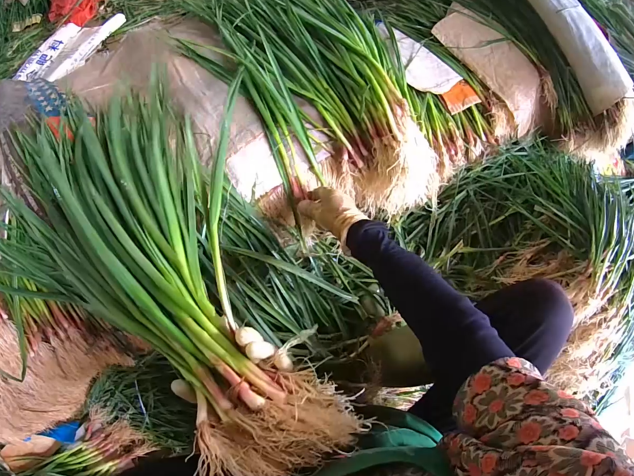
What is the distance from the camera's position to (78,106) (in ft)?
1.50

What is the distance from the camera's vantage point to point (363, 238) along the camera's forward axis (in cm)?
43.4

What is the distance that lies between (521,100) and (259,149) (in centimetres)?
75.0

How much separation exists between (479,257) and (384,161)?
1.201ft

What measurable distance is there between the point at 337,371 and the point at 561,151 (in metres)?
0.92

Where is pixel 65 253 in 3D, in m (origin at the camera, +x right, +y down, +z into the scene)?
(-0.356, 0.019, 0.362)

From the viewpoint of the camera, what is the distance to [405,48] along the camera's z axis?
753 mm

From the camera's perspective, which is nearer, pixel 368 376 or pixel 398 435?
pixel 398 435

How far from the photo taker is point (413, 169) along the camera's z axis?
645mm

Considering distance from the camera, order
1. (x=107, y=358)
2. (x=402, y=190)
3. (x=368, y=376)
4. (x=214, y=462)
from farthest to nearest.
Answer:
1. (x=402, y=190)
2. (x=368, y=376)
3. (x=107, y=358)
4. (x=214, y=462)

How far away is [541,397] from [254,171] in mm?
505

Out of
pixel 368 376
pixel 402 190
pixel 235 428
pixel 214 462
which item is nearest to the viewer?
pixel 214 462

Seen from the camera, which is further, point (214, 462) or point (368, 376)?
point (368, 376)

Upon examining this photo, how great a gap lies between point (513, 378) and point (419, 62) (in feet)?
2.62

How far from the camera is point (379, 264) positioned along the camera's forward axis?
0.42 metres

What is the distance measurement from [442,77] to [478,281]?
1.757ft

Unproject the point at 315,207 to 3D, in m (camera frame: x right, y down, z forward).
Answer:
(-0.002, -0.051, 0.547)

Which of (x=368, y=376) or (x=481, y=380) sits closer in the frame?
(x=481, y=380)

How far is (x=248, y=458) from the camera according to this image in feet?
0.79

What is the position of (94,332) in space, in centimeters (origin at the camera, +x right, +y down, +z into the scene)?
(-37.8, 15.8, 44.4)

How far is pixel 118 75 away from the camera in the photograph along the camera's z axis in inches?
22.26

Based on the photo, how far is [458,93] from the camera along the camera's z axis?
2.463 feet

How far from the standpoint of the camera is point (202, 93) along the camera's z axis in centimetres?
54.3
